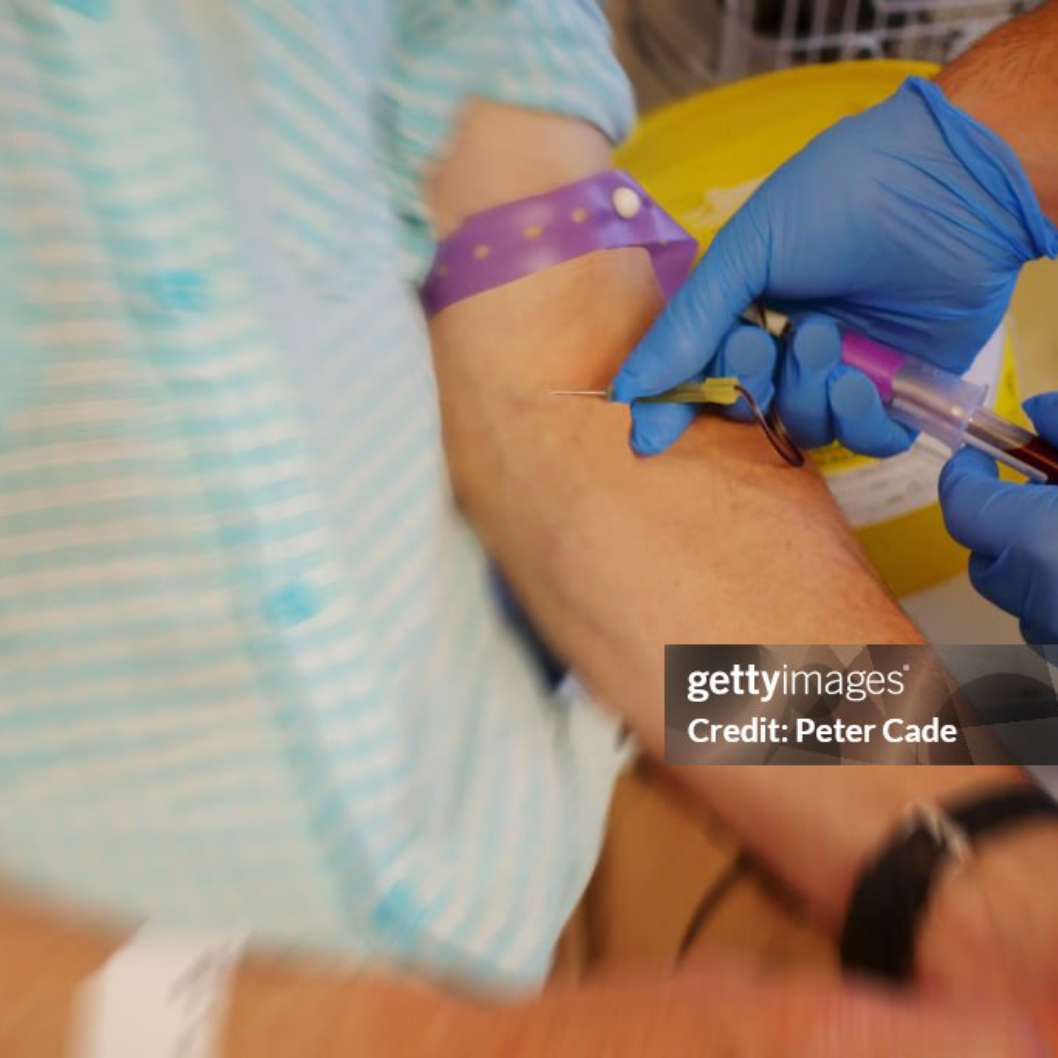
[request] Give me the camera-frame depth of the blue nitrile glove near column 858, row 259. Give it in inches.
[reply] The blue nitrile glove near column 858, row 259 sits about 14.6 inches away.
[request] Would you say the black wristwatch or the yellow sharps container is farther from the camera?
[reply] The yellow sharps container is the more distant one.
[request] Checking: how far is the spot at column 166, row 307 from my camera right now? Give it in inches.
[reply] It's roughly 10.8 inches from the lens.
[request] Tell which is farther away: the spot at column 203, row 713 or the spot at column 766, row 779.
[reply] That's the spot at column 766, row 779.
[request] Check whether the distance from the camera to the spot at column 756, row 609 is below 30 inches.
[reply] Yes
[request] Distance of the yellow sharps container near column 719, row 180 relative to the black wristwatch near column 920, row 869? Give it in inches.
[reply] 12.3 inches or so.
